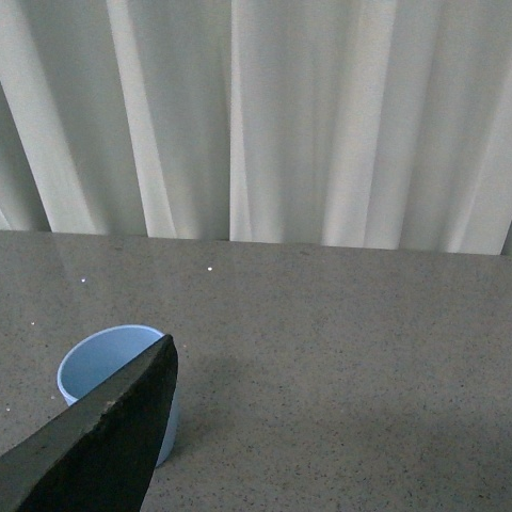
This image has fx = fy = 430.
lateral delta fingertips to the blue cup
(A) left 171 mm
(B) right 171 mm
(A) left 171 mm
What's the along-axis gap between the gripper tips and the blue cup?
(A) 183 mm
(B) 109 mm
(A) 183 mm
